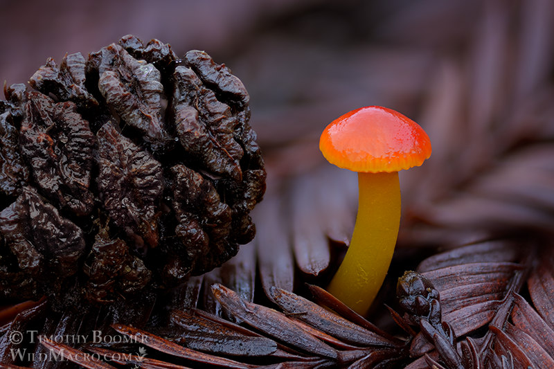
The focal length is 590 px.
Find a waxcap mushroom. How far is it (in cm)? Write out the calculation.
Location: (377, 193)
Opposite edges: (361, 313), (379, 108)
Span in the image = √((379 − 361)² + (313 − 108)²) = 206 px
Physical span ≈ 1.4 cm
Distance = focal length × physical span / span in the image = 590 × 1.4 / 206 = 4.0 cm
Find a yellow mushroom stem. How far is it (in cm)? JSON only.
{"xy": [369, 241], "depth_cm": 4.2}
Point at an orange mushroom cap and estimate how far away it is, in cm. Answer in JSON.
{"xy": [374, 140], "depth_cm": 3.7}
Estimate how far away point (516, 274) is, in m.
0.041
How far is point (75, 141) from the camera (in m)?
0.036
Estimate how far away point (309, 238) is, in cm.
4.6
